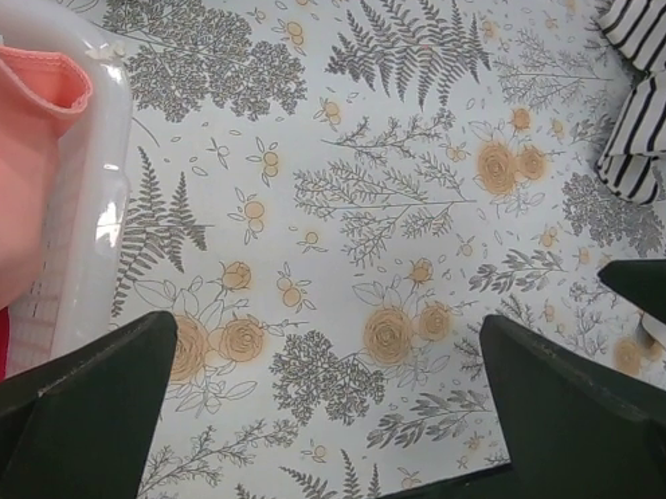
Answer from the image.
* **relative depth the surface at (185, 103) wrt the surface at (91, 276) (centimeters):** 13
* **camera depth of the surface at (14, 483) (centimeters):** 7
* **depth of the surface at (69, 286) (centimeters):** 19
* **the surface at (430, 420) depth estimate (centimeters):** 38
